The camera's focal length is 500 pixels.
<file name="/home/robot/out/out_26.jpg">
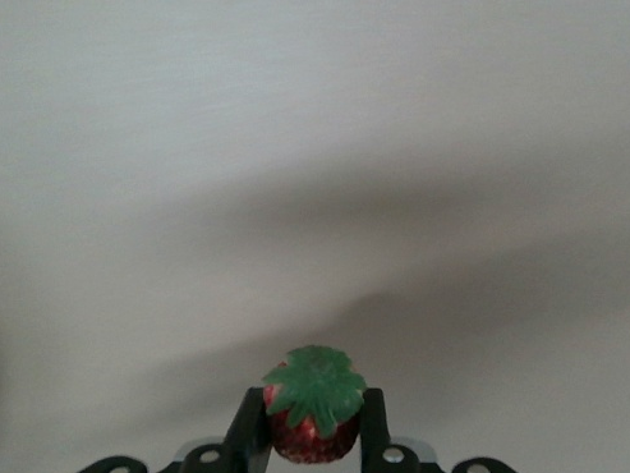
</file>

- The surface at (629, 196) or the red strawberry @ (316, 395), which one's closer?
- The red strawberry @ (316, 395).
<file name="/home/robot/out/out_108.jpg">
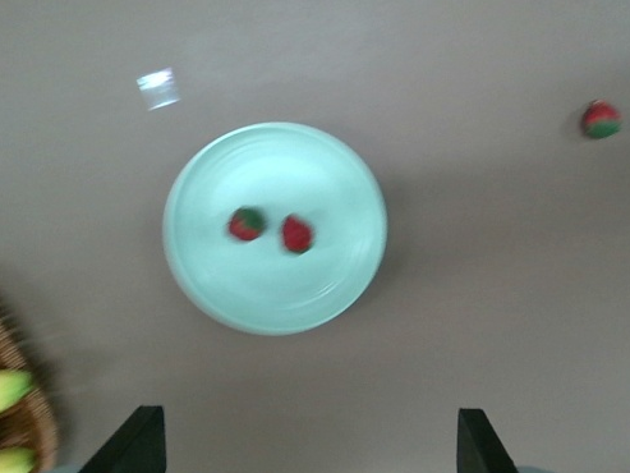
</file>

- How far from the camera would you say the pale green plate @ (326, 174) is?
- Approximately 0.464 m.
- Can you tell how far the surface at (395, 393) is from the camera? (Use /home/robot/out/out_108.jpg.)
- Approximately 0.527 m.
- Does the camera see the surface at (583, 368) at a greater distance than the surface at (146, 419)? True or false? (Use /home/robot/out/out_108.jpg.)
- True.
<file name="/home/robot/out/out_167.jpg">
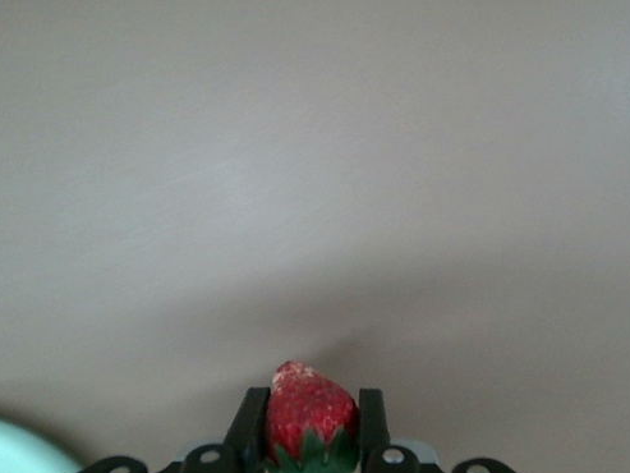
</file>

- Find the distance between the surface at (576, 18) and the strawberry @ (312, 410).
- Approximately 0.275 m.
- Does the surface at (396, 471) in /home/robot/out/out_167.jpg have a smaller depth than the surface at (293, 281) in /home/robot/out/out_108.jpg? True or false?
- True.
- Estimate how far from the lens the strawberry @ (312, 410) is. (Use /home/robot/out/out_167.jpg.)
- Approximately 0.142 m.
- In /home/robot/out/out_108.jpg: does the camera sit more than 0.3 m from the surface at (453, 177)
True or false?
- True.
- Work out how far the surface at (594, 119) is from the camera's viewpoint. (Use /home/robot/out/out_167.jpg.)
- Approximately 0.282 m.
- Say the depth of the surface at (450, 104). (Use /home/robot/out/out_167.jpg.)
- Approximately 0.278 m.
